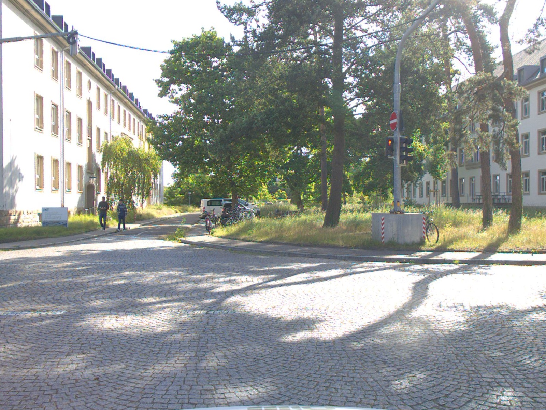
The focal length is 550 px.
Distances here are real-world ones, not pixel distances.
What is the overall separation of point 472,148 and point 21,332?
55.4 ft

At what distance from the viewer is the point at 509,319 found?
7.17 metres

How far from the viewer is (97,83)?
156 feet

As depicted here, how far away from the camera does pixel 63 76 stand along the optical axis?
124 ft

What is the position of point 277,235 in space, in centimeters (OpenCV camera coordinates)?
(18, 110, 2118)

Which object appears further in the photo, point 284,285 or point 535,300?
point 284,285

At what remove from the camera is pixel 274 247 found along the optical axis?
1864 centimetres

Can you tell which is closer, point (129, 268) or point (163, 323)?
point (163, 323)

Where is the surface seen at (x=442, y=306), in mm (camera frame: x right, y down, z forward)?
(2475, 1410, 8108)

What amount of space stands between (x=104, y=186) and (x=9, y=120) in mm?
21590

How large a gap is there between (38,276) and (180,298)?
422 cm

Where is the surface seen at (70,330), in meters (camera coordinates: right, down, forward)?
(-2.44, 1.43, 6.58)

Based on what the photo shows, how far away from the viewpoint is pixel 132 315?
7.43 meters

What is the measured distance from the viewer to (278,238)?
20267 millimetres

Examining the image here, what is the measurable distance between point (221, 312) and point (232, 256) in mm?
7992

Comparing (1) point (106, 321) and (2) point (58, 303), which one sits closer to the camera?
(1) point (106, 321)

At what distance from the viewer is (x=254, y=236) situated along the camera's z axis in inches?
849

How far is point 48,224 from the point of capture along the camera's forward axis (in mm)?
28056

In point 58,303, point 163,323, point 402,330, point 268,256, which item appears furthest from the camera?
point 268,256

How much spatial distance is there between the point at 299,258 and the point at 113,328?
8.95 m

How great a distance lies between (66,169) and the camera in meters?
39.0

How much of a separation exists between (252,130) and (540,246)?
11160mm

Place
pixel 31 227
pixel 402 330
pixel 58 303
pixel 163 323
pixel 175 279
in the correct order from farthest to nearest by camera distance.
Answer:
pixel 31 227
pixel 175 279
pixel 58 303
pixel 163 323
pixel 402 330
